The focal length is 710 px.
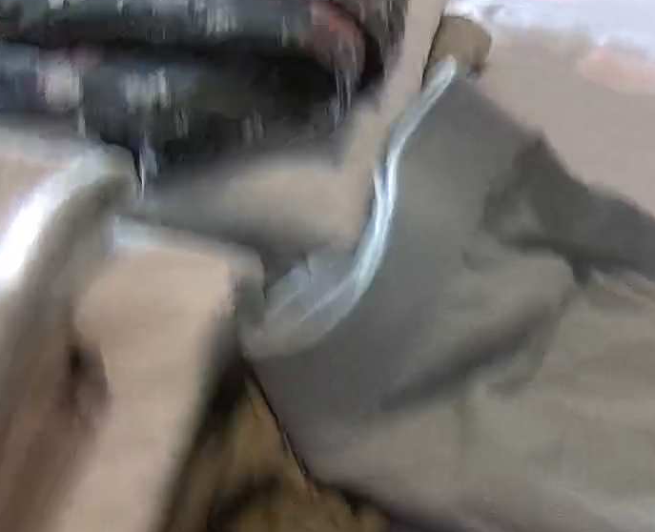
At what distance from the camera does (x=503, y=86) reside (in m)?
0.438

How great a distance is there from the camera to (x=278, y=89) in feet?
0.786

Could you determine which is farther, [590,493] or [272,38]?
[272,38]

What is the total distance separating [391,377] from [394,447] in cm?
2.1

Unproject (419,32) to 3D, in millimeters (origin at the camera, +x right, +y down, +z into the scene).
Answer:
(41, -114, 332)

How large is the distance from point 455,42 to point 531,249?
187 millimetres

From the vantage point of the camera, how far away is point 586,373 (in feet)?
0.795

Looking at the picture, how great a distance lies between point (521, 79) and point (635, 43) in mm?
154

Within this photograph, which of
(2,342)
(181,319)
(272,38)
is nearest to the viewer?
(2,342)

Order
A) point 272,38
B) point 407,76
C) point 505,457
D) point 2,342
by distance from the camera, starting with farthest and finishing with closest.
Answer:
point 407,76 → point 272,38 → point 505,457 → point 2,342

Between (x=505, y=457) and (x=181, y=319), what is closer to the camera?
(x=181, y=319)

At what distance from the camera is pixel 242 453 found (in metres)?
0.181

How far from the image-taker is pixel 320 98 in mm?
243

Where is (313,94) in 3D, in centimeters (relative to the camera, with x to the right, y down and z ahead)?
(-0.6, -5.9, 24.2)

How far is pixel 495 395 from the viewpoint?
222mm

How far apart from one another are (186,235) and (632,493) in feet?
0.553

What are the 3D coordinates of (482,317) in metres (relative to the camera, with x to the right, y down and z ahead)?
(0.049, 0.016, 0.223)

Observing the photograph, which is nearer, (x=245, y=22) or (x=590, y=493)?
(x=590, y=493)

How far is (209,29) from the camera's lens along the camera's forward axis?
0.229 metres

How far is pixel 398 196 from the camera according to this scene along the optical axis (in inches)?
8.15

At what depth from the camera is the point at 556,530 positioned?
18.6 centimetres

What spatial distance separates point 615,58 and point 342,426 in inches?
16.35

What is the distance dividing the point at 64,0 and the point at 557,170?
190mm
